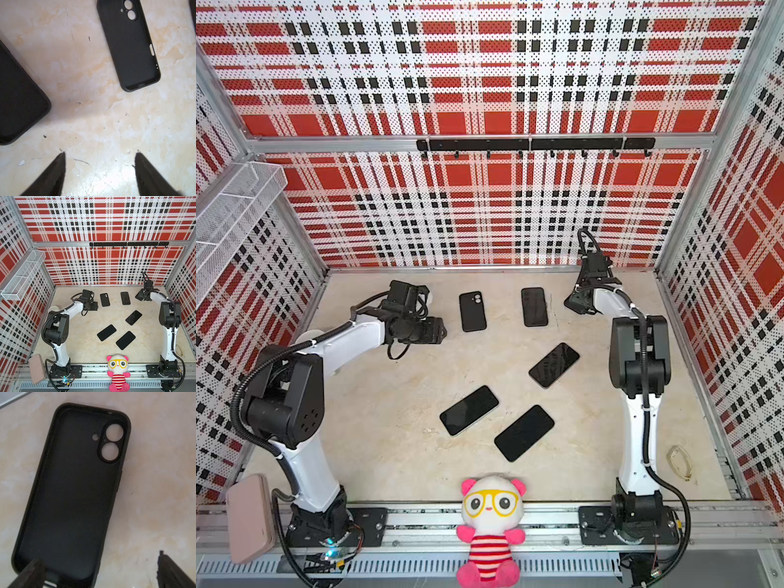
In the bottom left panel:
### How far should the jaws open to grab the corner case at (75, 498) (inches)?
Probably around 3.0 in.

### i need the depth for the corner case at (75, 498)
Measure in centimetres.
Looks like 14.4 cm.

